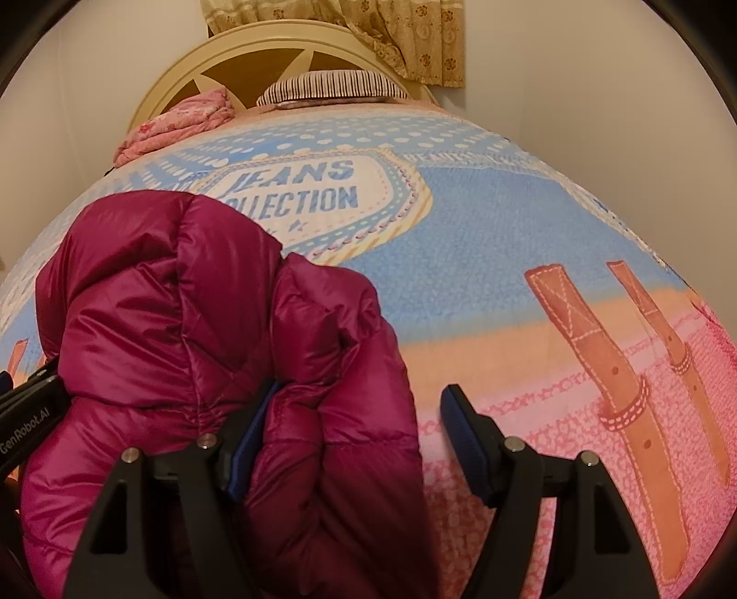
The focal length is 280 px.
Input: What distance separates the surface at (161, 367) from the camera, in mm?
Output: It's about 85 mm away.
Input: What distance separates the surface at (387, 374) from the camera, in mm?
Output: The surface at (387, 374) sits about 101 mm away.
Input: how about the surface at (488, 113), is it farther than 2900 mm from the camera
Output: no
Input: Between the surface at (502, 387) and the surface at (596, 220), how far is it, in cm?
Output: Best guess: 34.2 cm.
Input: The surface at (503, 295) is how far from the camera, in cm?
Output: I'd estimate 17.6 cm.
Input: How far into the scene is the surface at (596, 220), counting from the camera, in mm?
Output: Maybe 279 mm.
